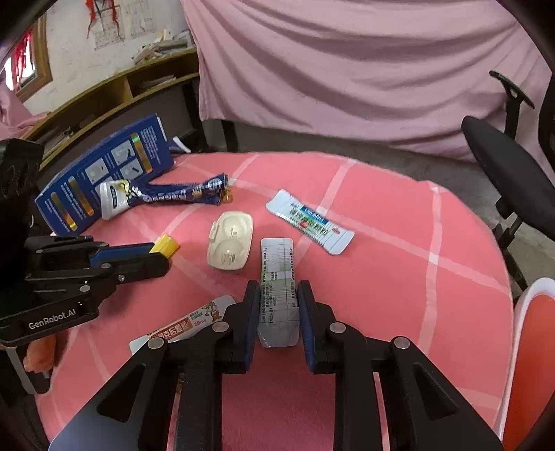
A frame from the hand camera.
With pixel x growing to the right, is the x of the orange-and-white sachet at pixel (180, 330) minus the x of the grey-green blister strip at pixel (278, 291) negative or positive?
negative
Suppose the picture is shown in a mirror. Does the orange-and-white sachet at pixel (180, 330) then appear on the right?
yes
